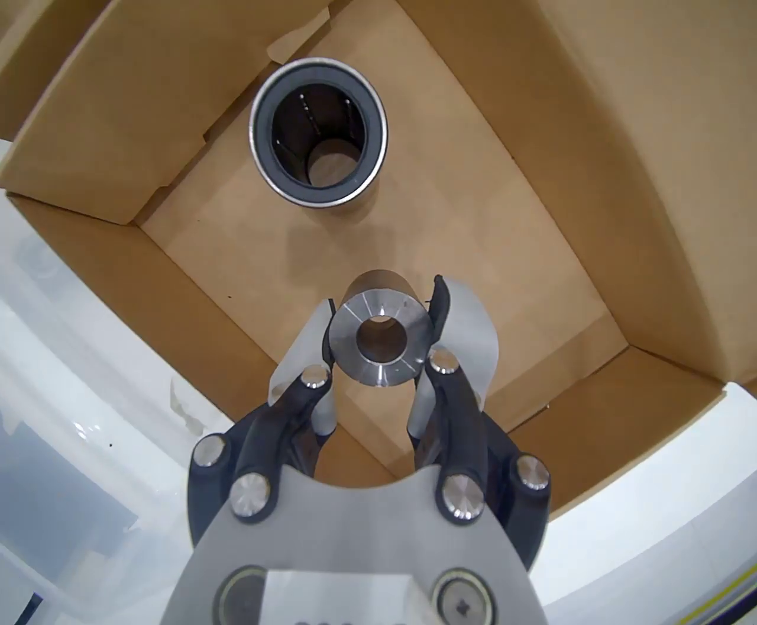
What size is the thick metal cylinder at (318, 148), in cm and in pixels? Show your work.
True size: about 5.1 cm
Endpoints: (318, 58), (318, 208)
Size in pixels = 208 - 58 = 150 px
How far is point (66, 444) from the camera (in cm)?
23.0
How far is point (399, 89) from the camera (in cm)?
15.6
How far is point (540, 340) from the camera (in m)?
0.195
